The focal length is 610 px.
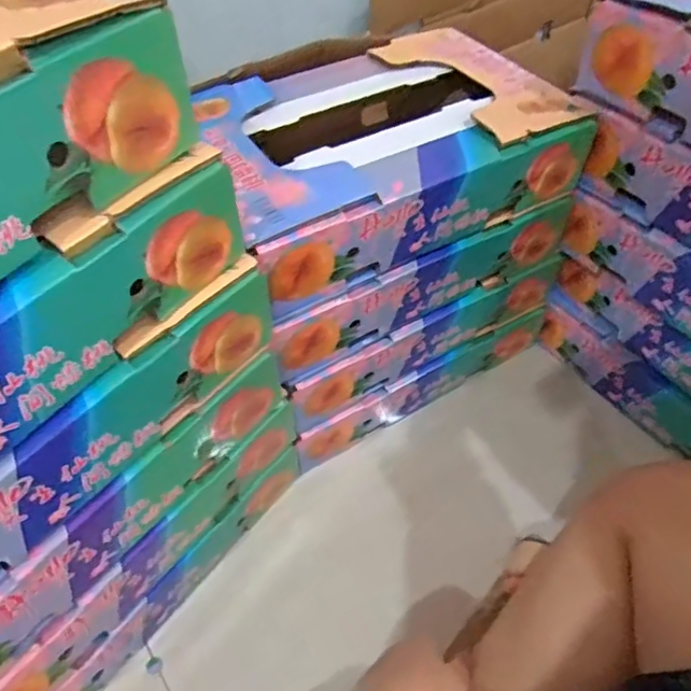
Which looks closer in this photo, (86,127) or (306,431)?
(86,127)

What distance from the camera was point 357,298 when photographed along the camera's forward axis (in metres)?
0.609

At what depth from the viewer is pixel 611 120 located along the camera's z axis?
0.623 metres

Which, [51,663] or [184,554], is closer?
[51,663]

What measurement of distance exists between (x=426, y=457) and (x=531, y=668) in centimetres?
32.1

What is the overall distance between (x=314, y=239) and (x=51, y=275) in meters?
0.233

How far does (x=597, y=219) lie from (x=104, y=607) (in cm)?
65.3

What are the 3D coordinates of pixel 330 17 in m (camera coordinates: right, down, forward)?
(-0.047, -1.053, 1.946)

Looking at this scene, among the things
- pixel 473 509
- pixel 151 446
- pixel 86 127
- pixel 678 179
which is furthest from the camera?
pixel 473 509

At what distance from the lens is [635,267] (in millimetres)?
686

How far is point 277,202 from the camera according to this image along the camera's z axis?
520 mm

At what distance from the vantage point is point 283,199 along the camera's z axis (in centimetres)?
52.2

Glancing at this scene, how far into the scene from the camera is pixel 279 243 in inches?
19.91

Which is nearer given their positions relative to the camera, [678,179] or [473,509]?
[678,179]

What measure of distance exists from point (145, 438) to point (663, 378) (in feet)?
2.042

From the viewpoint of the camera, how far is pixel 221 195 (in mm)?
429

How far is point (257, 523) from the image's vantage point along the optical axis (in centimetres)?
72.8

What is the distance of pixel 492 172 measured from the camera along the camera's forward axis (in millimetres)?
594

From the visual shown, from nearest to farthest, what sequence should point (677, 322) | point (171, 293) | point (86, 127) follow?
point (86, 127), point (171, 293), point (677, 322)

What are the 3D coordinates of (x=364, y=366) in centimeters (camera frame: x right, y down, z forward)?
(2.1, 2.4, 68.6)

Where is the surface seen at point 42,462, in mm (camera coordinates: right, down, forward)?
(-198, 76, 395)

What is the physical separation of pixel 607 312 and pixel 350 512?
420mm

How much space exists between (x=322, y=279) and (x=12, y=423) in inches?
11.32
